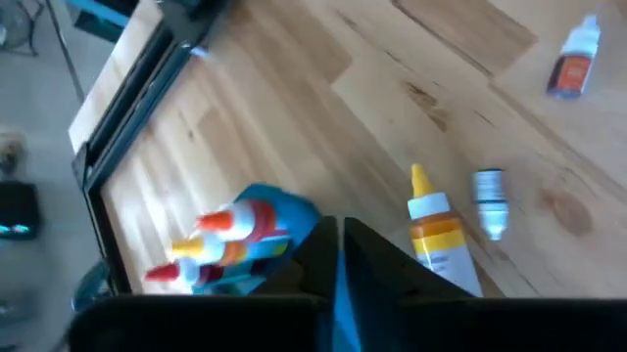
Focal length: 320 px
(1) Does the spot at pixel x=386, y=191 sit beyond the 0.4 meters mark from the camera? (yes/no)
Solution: no
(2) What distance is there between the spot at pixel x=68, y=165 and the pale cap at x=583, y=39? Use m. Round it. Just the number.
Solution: 3.3
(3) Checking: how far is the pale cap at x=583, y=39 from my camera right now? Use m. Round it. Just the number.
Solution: 0.2
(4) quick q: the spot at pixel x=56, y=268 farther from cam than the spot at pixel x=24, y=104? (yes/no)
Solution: no
